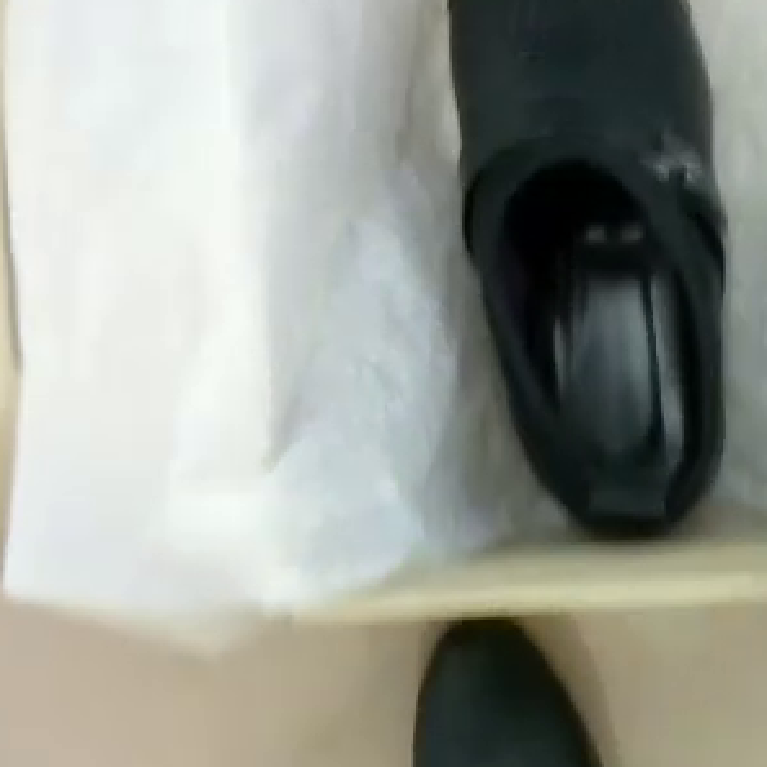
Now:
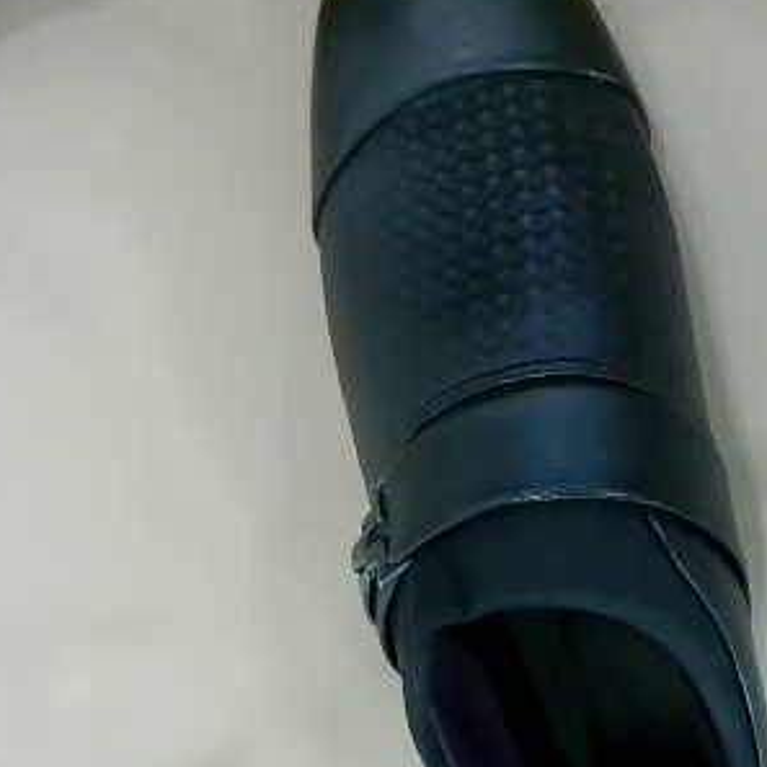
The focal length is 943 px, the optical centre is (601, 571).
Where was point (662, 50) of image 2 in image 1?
[642, 732]
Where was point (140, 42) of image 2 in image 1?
[306, 631]
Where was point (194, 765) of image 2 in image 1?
out of view
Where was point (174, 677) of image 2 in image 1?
out of view
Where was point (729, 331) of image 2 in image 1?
out of view
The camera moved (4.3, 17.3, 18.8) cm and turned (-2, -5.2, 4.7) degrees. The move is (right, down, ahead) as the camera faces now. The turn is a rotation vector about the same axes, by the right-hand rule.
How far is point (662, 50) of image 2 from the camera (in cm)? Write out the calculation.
In image 1: (642, 732)
Lens distortion: too large to triangulate
Depth: about 19.8 cm
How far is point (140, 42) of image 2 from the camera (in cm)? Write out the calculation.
In image 1: (306, 631)
Lens distortion: too large to triangulate
Depth: about 21.8 cm
